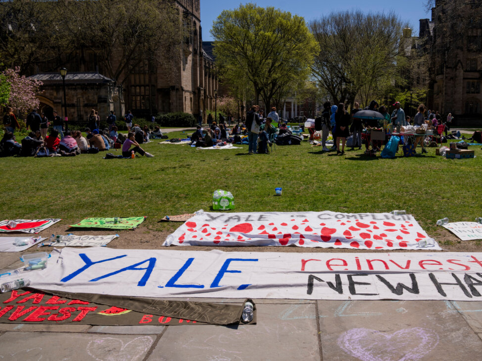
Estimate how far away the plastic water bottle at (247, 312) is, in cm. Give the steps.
Endpoints: (250, 300), (246, 323)
Actual size ≈ 21.1 cm
Size in pixels = √((250 - 246)² + (323 - 300)²) = 23 px
Focal length ≈ 410 px
Depth = focal length · actual size / size in pixels = 410 · 21.1 / 23 = 376.1 cm
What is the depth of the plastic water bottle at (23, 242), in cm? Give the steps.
Endpoints: (13, 241), (34, 241)
Actual size ≈ 28.6 cm
Size in pixels = 34 - 13 = 21 px
Depth = focal length · actual size / size in pixels = 410 · 28.6 / 21 = 558.4 cm
